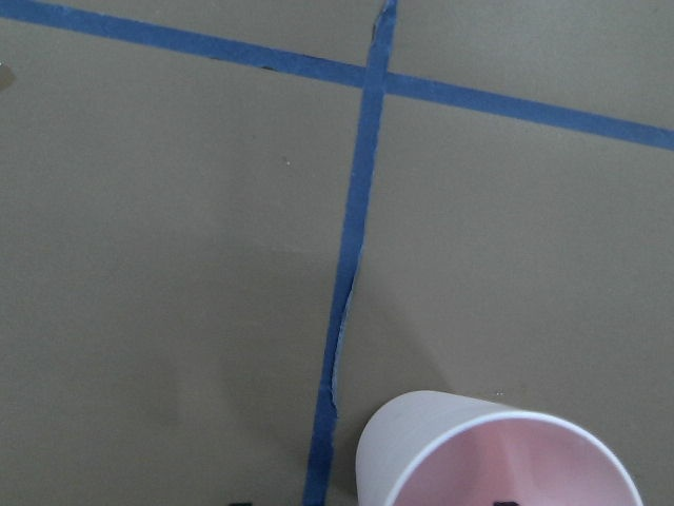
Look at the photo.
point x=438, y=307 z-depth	22 cm
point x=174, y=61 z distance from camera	21 cm
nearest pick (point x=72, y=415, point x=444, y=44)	point x=72, y=415
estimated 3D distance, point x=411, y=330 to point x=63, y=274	15 cm
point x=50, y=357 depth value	19 cm
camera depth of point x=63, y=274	20 cm
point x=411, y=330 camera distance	21 cm
